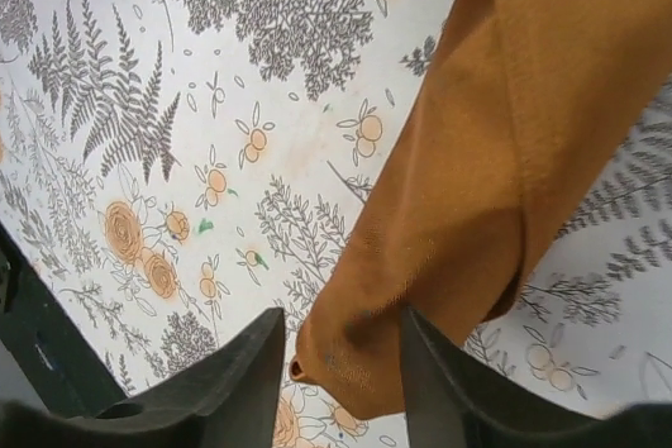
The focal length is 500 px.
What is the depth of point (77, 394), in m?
0.402
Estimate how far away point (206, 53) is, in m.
0.235
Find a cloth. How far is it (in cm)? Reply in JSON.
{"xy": [563, 39], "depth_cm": 11.9}
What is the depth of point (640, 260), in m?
0.151
